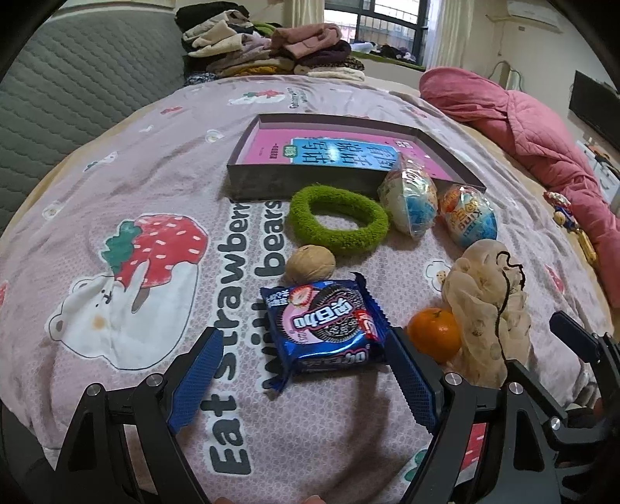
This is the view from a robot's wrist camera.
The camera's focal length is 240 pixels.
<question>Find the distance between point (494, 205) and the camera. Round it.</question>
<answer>27 centimeters.</answer>
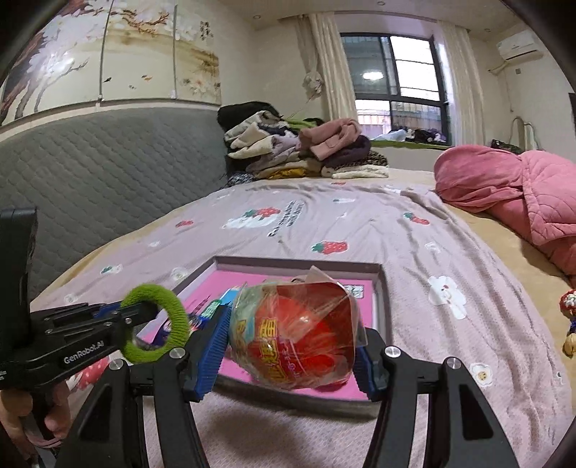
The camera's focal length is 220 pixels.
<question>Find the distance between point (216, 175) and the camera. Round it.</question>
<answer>126 centimeters.</answer>
